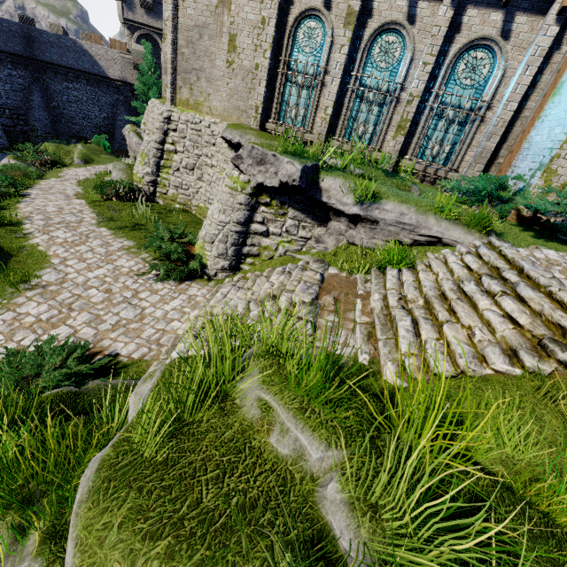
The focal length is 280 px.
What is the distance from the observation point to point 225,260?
9.23m

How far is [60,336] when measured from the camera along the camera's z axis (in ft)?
21.4

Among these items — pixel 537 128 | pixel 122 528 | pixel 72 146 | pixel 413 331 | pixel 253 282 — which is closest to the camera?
pixel 122 528

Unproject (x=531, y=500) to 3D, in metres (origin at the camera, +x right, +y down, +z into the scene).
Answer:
(2.38, 2.08, 2.72)

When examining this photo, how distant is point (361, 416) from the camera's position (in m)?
2.39

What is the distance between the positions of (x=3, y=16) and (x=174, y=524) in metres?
131

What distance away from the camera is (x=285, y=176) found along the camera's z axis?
7789mm

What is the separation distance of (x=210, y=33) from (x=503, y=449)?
53.4ft

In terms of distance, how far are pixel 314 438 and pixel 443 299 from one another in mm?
4812

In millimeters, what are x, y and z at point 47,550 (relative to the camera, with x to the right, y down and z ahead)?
(-1740, 1969, 2090)

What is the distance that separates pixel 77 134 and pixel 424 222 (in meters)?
41.0

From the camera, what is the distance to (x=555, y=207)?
22.0 feet

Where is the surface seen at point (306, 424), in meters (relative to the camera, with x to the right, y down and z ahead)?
(0.18, 1.08, 2.18)

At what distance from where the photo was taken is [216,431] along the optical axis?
2.30m

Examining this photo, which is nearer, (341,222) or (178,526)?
(178,526)

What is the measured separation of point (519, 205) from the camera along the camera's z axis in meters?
8.35

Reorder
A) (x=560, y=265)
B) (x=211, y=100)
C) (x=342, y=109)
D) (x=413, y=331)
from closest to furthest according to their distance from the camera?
1. (x=413, y=331)
2. (x=560, y=265)
3. (x=342, y=109)
4. (x=211, y=100)

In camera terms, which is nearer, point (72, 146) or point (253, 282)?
point (253, 282)

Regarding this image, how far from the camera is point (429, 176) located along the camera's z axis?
37.2 ft

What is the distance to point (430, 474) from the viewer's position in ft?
6.95

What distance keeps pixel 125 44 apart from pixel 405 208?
135 feet

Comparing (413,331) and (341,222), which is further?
(341,222)

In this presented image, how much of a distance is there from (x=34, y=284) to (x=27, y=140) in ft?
118
